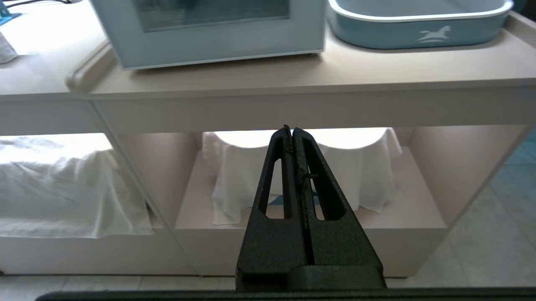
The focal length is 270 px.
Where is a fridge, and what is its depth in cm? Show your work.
Pixel: (209, 42)
Edge pixels: (105, 34), (324, 34)
Apparent size = 324 - 105 = 219 px
Physical size: about 37.6 cm
Distance = focal length * physical size / apparent size = 270 * 37.6 / 219 = 46.4 cm
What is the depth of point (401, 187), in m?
0.906
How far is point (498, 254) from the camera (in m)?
1.135
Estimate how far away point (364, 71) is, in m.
0.481
